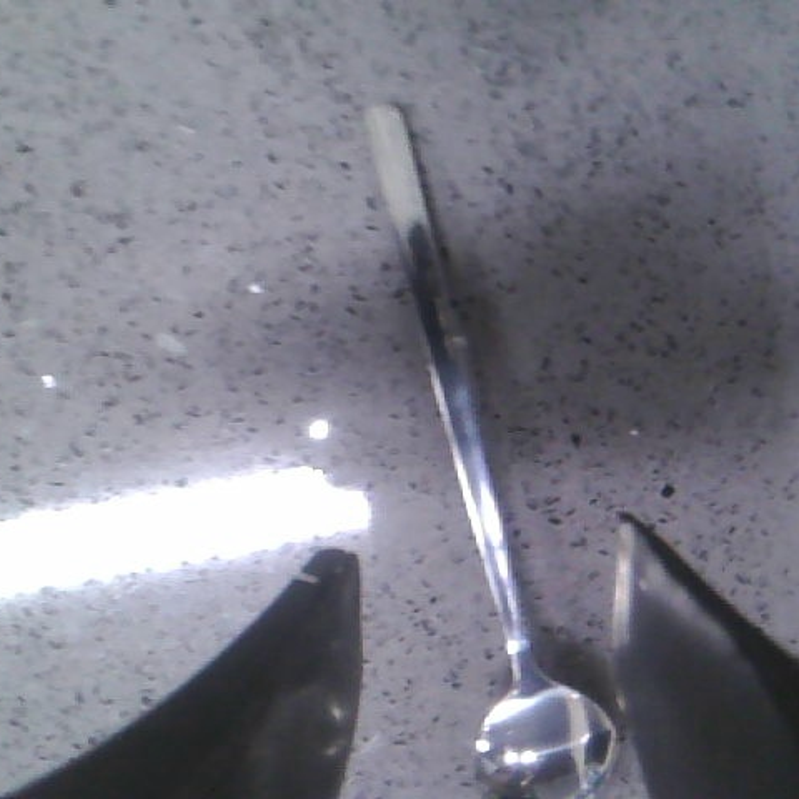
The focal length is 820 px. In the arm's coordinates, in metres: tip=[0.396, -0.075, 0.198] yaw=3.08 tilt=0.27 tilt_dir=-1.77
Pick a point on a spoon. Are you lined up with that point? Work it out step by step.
Spoon: at (545, 739)
Where the gripper would land: (479, 482)
Offset right in the image ~ 0.015 m
Offset up in the image ~ -0.068 m
Image right, in the arm's axes = (cos(yaw), sin(yaw)) = (cos(3.08), sin(3.08)) = (-0.998, 0.062)
Image up, in the arm's axes = (-sin(yaw), cos(yaw)) = (-0.062, -0.998)
Move = offset right * image right + offset up * image up = 0.015 * (-0.998, 0.062) + (-0.068) * (-0.062, -0.998) = (-0.011, 0.069) m
Target = tip + move = (0.396, -0.075) + (-0.011, 0.069) = (0.385, -0.006) m
Distance to move = sqrt((-0.011)**2 + 0.069**2) = 0.070 m
Lined up (within 0.02 m)? 0.070 >= 0.02, so no
